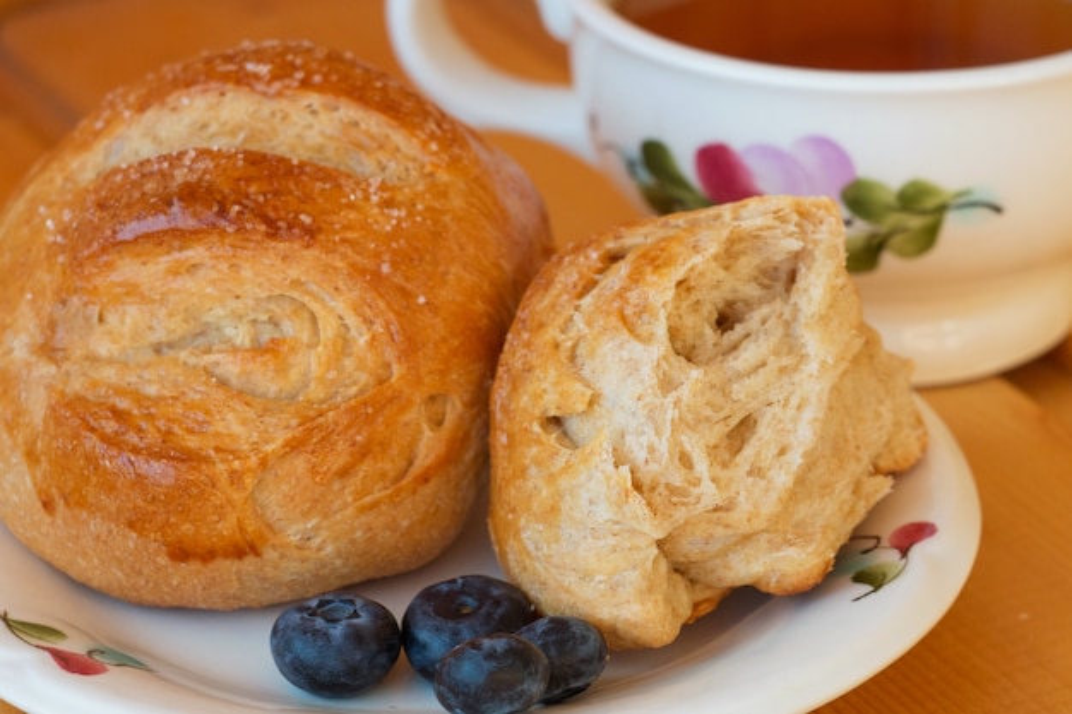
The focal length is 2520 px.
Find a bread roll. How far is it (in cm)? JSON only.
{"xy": [690, 416], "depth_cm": 29.4}
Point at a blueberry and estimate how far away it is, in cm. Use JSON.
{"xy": [336, 644], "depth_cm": 28.7}
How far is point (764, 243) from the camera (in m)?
0.306
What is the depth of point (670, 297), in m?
0.296
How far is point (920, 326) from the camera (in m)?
0.366
